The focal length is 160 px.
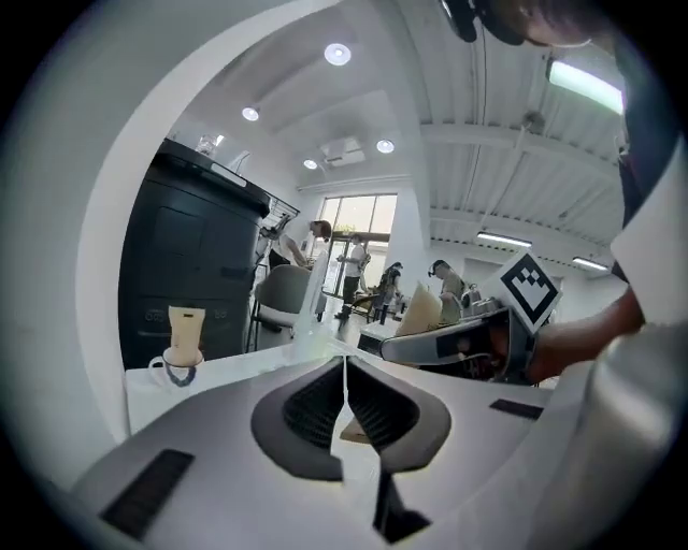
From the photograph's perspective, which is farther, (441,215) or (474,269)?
(474,269)

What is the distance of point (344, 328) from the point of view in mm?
2775

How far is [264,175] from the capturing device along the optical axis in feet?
15.564

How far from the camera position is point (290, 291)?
2.862ft

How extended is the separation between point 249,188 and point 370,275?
4.872 meters

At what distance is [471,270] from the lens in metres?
3.785

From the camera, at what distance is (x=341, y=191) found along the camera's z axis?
578.2cm

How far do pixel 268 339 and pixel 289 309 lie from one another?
35.98 inches

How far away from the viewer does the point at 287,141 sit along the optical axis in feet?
13.693

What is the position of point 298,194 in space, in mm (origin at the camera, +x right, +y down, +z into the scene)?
(-1865, -3463, 6308)

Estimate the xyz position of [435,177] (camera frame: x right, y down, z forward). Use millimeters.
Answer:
(1406, -1498, 2031)

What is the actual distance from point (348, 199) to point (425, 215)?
3.672 meters

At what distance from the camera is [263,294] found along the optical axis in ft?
2.965

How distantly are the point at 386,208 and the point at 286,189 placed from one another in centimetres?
383.7

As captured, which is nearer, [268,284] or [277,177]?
[268,284]

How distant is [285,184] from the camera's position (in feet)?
18.084

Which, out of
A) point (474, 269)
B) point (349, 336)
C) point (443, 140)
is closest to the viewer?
point (443, 140)
